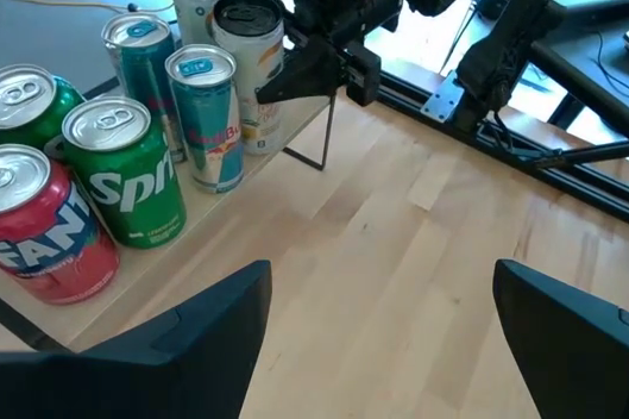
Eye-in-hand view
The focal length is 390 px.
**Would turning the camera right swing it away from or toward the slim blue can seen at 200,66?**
Away from.

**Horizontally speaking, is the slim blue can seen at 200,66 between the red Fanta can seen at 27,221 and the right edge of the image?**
Yes.

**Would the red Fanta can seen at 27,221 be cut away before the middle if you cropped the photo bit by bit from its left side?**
Yes.

